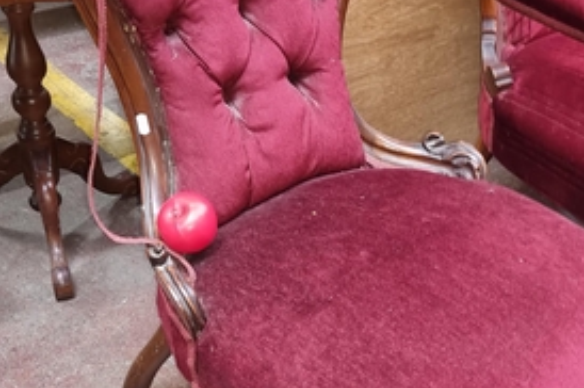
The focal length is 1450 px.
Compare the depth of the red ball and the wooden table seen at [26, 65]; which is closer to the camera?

red ball

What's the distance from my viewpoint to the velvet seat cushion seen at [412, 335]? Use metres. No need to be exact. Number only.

1.6

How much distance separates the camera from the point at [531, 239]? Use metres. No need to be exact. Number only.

1.7

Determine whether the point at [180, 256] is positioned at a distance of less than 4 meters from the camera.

yes

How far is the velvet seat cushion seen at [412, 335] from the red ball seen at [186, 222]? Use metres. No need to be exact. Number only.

0.3

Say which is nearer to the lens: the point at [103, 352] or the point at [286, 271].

point at [286, 271]

